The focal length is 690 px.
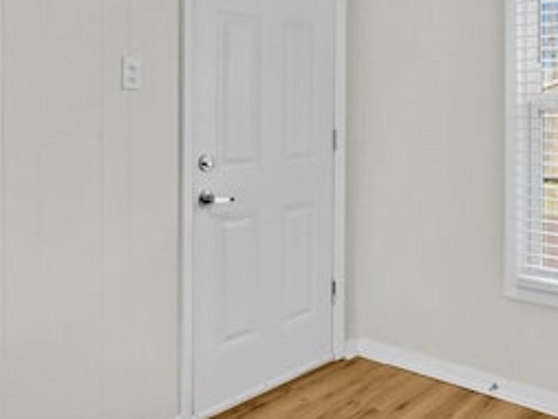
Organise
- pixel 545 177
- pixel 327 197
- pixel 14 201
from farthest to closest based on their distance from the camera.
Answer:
pixel 327 197 > pixel 545 177 > pixel 14 201

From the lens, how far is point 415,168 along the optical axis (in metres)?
3.16

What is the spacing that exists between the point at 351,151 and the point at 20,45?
1.69 metres

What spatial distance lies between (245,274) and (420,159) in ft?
3.08

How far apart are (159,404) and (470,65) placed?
6.00 feet

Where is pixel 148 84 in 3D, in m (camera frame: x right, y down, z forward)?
(-0.45, -0.45, 2.48)

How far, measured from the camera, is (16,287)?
2.25 metres

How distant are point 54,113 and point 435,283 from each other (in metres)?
1.81

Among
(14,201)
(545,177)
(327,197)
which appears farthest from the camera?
(327,197)

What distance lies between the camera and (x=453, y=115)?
117 inches

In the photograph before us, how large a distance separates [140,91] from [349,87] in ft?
3.94

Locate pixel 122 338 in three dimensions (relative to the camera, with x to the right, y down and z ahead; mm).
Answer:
(-522, 427, 2557)

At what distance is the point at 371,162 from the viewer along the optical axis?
333 cm

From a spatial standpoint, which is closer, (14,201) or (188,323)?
(14,201)

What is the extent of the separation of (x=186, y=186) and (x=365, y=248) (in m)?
1.12

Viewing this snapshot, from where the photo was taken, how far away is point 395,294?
3.32 meters

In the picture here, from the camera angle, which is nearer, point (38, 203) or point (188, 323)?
point (38, 203)

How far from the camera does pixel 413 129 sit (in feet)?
10.3

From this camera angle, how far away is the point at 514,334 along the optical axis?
290cm

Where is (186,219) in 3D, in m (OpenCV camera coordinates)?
(-0.33, 0.02, 2.67)

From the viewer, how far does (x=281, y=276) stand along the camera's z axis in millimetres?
3125

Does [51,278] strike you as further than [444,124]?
No

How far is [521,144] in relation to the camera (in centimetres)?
275
